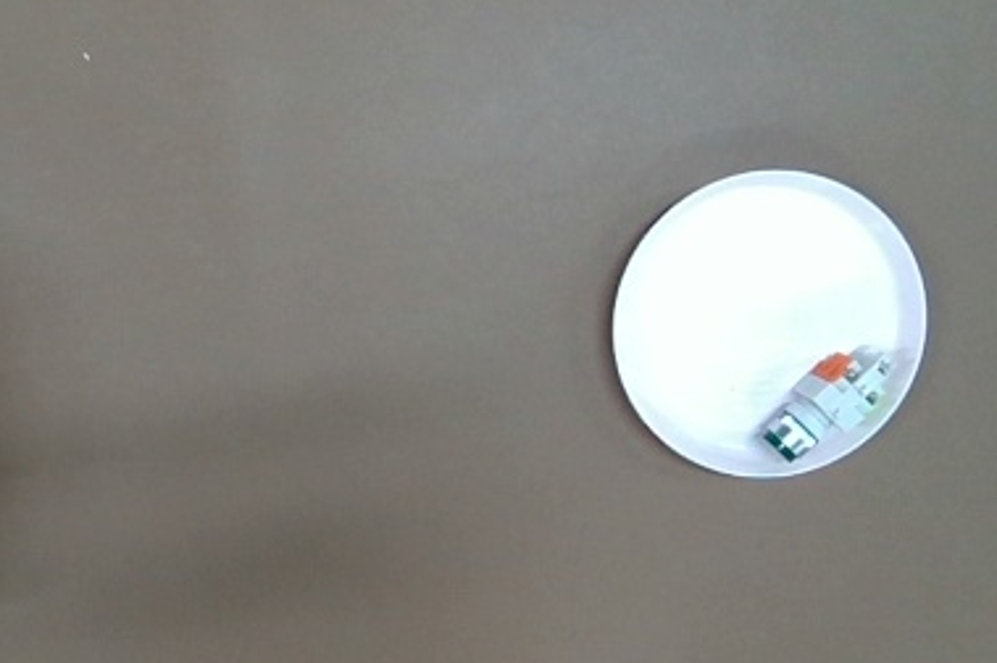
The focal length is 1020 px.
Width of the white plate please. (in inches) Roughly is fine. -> Approximately 7 in.
